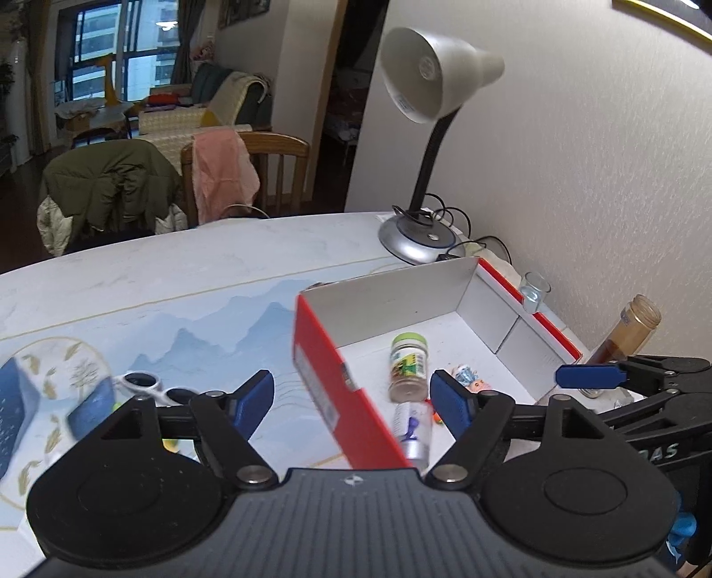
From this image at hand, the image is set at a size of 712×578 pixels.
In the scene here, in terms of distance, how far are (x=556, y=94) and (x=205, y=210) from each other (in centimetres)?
108.0

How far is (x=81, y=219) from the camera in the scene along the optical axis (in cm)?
89.3

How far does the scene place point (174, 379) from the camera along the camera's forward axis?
34.1 cm

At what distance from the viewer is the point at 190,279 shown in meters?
0.469

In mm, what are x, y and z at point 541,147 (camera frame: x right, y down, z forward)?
(402, -318, 579)

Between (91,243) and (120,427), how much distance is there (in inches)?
51.13

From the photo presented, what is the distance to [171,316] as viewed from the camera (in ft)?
1.336

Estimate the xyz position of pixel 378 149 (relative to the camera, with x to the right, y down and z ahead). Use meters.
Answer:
(0.085, -0.497, 1.054)

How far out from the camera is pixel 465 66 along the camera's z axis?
322mm

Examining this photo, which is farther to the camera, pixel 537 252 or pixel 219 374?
pixel 537 252

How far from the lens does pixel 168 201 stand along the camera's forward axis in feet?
3.318

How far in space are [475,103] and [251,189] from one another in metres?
0.794

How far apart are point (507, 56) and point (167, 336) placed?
87.1 cm

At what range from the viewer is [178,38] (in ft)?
9.617

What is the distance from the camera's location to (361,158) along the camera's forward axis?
1.139 m

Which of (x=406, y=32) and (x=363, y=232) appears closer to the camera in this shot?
(x=406, y=32)

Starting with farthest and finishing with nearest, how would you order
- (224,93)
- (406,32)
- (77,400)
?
(224,93), (406,32), (77,400)

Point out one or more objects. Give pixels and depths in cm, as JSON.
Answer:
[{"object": "brown jar", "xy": [630, 331], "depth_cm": 35.2}, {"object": "desk lamp", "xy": [418, 240], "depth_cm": 61.8}]
